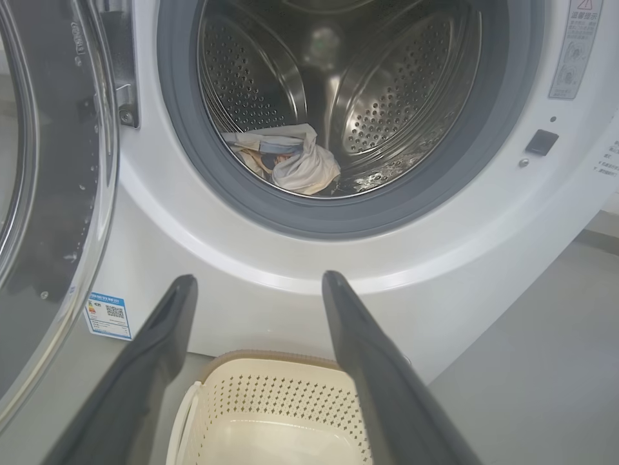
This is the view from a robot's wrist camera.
How far is pixel (275, 309) from where the picture was taken? (in m) Return JSON. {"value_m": 0.424}
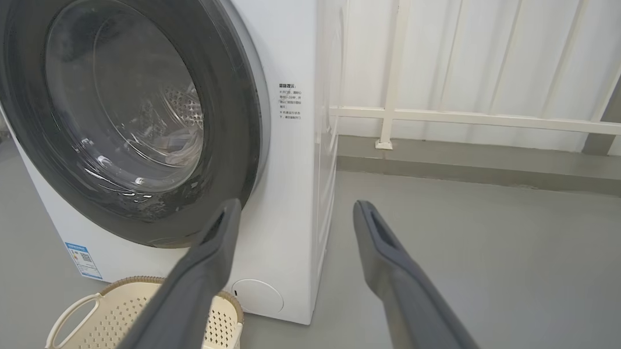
How far is pixel (525, 273) from where the picture was taken? (in m) Return JSON. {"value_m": 0.715}
